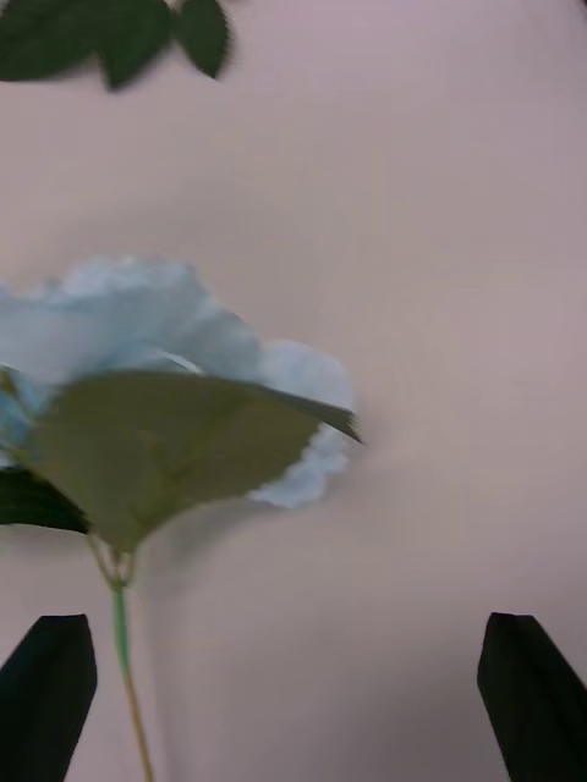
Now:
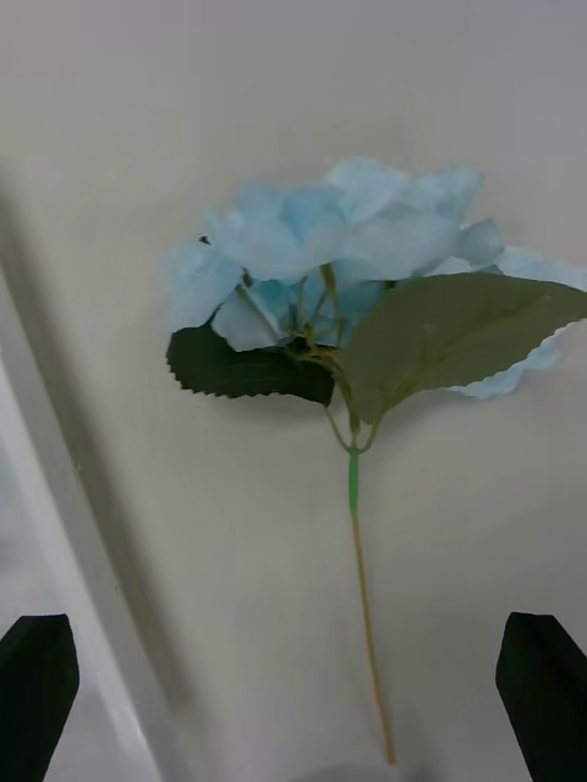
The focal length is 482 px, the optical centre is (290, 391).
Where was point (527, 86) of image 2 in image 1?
[304, 190]
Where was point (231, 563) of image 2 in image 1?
out of view
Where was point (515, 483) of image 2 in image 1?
[334, 607]
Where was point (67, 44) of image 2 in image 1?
out of view
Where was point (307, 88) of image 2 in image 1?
[81, 196]
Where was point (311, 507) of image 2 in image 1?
hidden
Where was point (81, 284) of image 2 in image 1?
out of view
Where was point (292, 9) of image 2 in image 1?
[66, 125]
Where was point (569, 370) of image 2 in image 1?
[379, 470]
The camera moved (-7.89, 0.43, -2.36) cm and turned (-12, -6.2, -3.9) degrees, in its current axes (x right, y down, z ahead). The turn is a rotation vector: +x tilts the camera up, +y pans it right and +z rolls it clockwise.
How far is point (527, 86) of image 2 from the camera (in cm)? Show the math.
Match in image 1: (304, 190)
Lens distortion: too large to triangulate
Depth by eye ≈ 24.0 cm
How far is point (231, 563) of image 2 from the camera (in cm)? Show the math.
Match in image 1: out of view, so can't triangulate
Depth by eye ≈ 25.3 cm
